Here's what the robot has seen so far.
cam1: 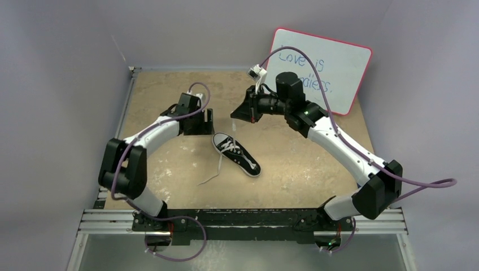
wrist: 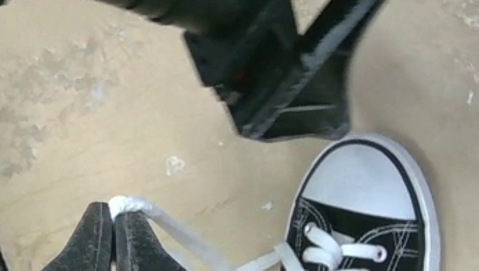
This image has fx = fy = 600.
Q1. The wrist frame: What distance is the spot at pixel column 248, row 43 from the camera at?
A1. Around 306 millimeters

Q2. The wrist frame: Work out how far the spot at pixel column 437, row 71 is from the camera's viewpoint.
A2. Around 444 millimeters

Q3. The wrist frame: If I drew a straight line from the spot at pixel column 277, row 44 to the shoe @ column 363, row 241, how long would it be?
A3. Around 149 millimeters

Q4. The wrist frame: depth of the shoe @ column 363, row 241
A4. Around 390 millimeters

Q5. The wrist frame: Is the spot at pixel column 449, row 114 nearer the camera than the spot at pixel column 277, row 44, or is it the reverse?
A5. The spot at pixel column 277, row 44

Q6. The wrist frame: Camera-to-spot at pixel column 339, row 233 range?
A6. Around 398 millimeters

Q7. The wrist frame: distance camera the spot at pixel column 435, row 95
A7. Around 438 millimeters

